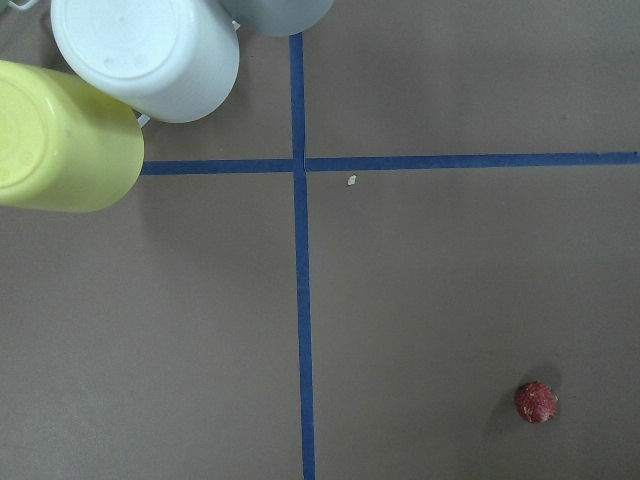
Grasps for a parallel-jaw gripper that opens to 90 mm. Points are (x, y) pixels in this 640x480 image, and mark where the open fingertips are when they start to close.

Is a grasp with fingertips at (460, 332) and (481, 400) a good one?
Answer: No

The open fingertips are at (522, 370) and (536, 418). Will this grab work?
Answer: Yes

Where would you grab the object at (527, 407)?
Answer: [[519, 426], [542, 368]]

